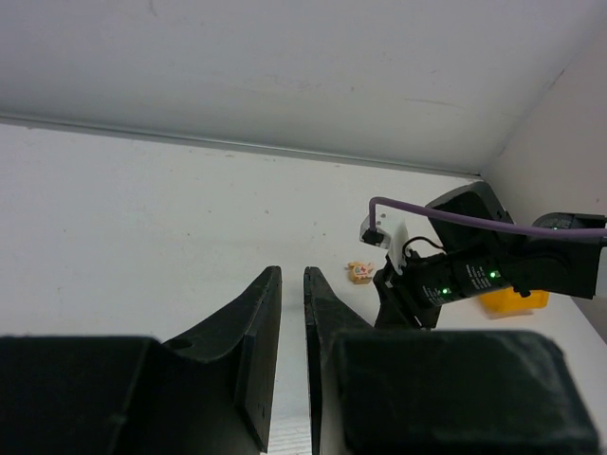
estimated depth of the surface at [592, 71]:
75.9 cm.
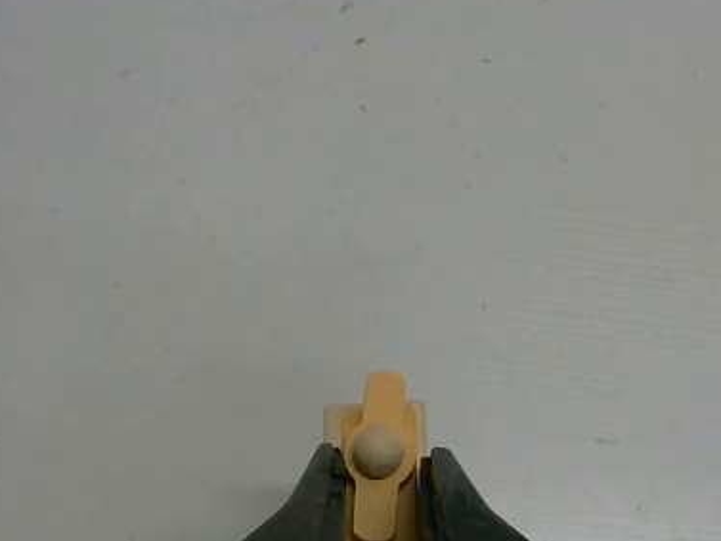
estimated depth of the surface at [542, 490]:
30.1 cm.
